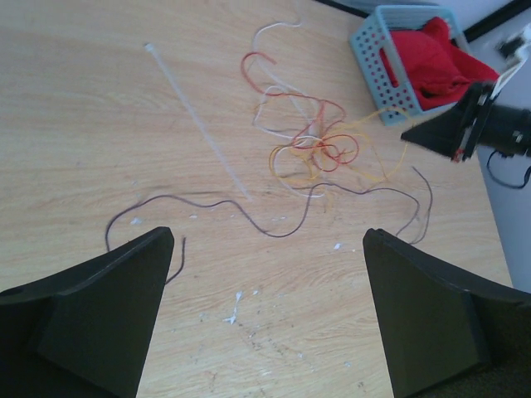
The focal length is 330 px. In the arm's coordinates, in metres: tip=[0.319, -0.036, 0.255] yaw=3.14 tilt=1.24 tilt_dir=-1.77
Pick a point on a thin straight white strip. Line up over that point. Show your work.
Thin straight white strip: at (150, 47)
Where the gripper would land: (147, 275)
Offset right in the image ≈ -0.029 m
Offset up in the image ≈ 0.282 m
Image right, in the arm's axes = (cos(yaw), sin(yaw)) = (cos(3.14), sin(3.14)) = (-1.000, 0.002)
Image up, in the arm's axes = (-sin(yaw), cos(yaw)) = (-0.002, -1.000)
Move = offset right × image right + offset up × image up = -0.029 × (-1.000, 0.002) + 0.282 × (-0.002, -1.000) = (0.028, -0.282) m
Goal = tip + move = (0.319, -0.036) + (0.028, -0.282) = (0.347, -0.318) m
Distance to move = √(0.028² + (-0.282)²) = 0.283 m
Lined up to begin with (within 0.02 m)? 0.283 ≥ 0.02, so no
